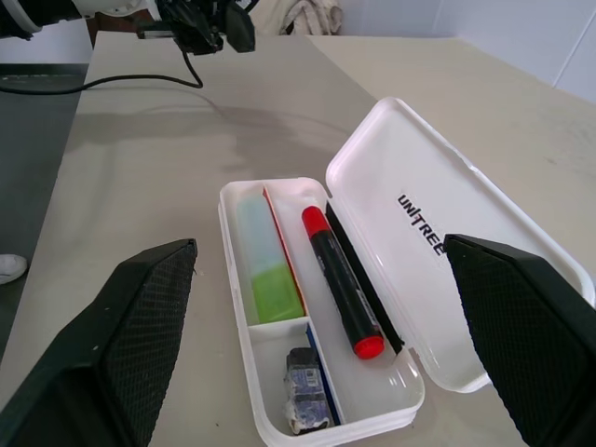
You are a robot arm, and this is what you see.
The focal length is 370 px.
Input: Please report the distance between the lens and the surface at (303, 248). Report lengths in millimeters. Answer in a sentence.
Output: From the lens, the surface at (303, 248) is about 292 mm away.
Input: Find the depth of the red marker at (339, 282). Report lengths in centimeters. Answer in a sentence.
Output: Measured from the camera, the red marker at (339, 282) is 24.2 cm away.
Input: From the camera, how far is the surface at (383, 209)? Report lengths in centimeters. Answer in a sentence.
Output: In camera coordinates, the surface at (383, 209) has a depth of 26.6 cm.
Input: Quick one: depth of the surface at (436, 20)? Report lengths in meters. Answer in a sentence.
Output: The surface at (436, 20) lies at roughly 0.908 m from the camera.
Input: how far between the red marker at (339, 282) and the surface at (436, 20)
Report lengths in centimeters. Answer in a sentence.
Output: As the crow flies, the red marker at (339, 282) to the surface at (436, 20) is 91.9 cm.
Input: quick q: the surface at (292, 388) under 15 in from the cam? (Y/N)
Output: Y
